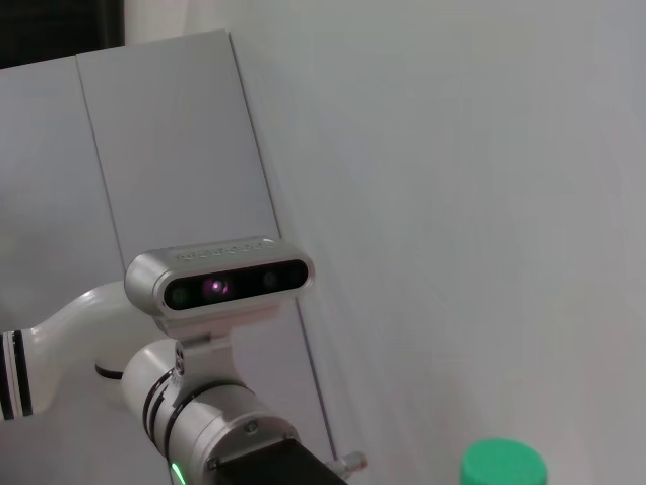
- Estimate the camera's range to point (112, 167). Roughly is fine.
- 36 inches
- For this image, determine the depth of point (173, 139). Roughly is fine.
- 37 inches
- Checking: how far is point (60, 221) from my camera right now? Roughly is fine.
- 35 inches
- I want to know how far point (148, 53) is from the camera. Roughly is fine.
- 37 inches
